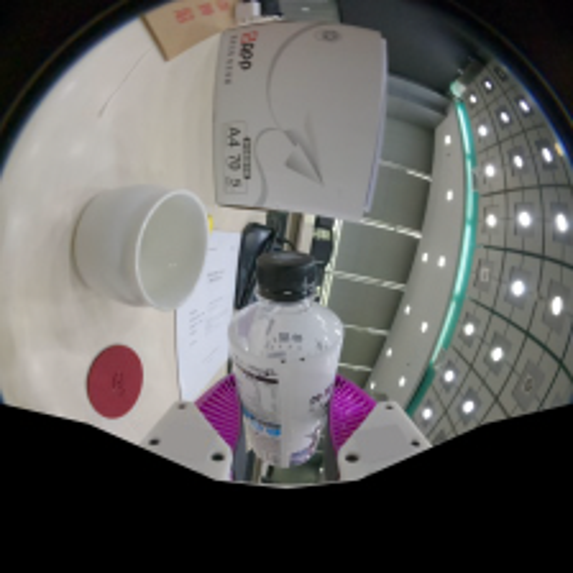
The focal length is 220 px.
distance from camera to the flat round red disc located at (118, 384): 0.165 meters
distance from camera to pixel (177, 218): 0.152 meters
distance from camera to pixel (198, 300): 0.330 meters
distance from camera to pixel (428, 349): 3.095 meters
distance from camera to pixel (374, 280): 5.027 meters
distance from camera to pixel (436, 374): 2.618 meters
